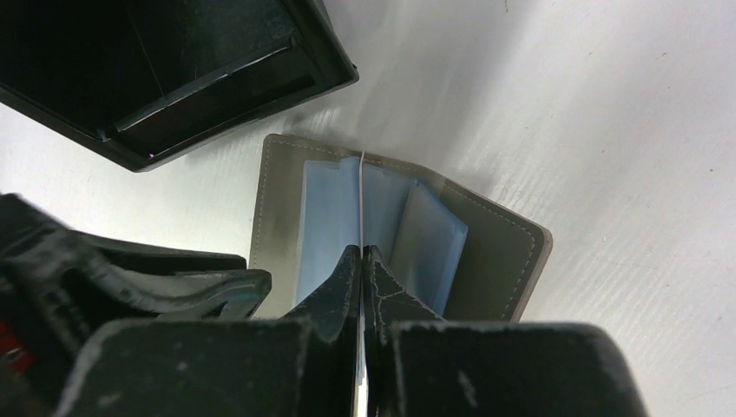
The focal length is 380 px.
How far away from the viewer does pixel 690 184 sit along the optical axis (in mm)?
152

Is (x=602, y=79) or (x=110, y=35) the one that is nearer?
(x=602, y=79)

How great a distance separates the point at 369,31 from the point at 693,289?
18.1 cm

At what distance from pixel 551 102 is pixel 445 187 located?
0.186 ft

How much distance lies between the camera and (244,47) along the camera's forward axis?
18.3cm

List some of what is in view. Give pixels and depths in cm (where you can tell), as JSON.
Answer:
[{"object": "card holder", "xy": [503, 252]}, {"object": "credit card", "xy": [361, 187], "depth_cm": 15.9}]

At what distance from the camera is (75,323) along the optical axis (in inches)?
2.60

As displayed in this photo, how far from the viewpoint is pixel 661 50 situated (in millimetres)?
144

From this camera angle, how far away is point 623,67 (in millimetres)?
148

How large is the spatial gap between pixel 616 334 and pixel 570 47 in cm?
13.0

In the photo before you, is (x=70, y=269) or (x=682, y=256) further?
(x=682, y=256)

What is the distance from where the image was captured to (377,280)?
0.340 feet

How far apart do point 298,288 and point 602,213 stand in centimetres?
15.1

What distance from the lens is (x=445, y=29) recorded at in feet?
0.53

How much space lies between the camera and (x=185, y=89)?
15.1 cm

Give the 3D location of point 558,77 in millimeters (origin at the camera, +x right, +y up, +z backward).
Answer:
(80, 55, -155)

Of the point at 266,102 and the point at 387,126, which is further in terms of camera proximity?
the point at 387,126

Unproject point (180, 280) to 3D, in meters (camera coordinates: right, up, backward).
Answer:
(-0.058, -0.022, -0.116)
